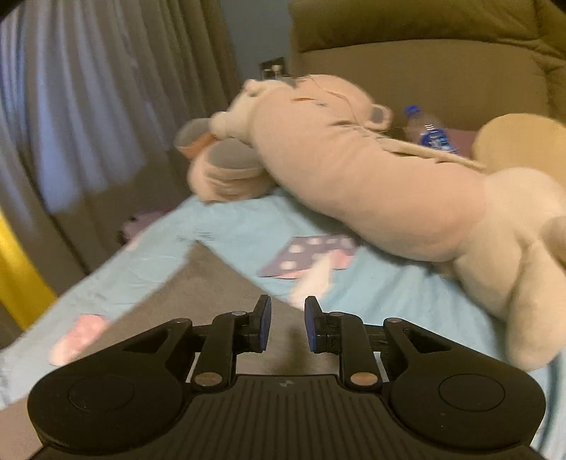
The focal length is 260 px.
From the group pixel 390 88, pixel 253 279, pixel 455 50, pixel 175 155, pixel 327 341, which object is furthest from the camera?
pixel 175 155

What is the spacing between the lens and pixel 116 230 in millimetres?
1094

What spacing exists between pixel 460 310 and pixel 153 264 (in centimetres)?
45.2

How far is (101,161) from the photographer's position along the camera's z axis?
98.4cm

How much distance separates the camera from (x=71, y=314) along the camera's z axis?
365mm

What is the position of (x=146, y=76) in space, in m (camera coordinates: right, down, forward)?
(-0.709, -0.834, 1.009)

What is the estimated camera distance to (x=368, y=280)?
0.933ft

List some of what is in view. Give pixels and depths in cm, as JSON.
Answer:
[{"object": "plush toy", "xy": [370, 177], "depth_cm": 26.0}]

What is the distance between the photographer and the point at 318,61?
0.810 metres

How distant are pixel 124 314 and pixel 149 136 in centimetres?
114.3

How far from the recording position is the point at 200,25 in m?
1.099

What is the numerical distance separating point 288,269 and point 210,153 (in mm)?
266

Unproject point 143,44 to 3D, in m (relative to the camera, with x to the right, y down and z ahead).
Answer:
(-0.732, -1.007, 0.923)

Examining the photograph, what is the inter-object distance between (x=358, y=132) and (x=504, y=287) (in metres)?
0.237

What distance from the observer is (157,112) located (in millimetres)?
1125

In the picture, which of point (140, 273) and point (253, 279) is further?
point (140, 273)

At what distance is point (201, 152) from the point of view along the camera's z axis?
58.4cm

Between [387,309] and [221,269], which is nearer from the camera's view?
[387,309]
